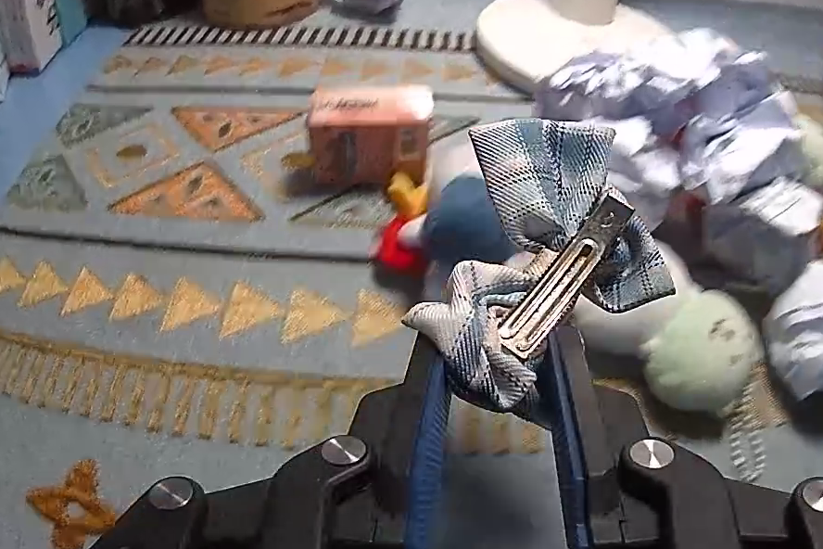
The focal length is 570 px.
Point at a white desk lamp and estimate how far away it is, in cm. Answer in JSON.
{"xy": [528, 36], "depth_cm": 38.4}
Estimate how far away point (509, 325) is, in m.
0.115
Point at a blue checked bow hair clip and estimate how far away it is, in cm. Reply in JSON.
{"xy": [544, 170], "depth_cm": 15.0}
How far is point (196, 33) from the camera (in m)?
0.373
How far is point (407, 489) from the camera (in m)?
0.073
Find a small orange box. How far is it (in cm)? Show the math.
Position in the image: (369, 136)
Edge pixels: (309, 138), (428, 134)
Span in pixels = √((428 − 309)² + (138 − 134)²) = 119 px
Real span ≈ 5.5 cm
Depth = focal length × real span / span in pixels = 570 × 5.5 / 119 = 26.3 cm
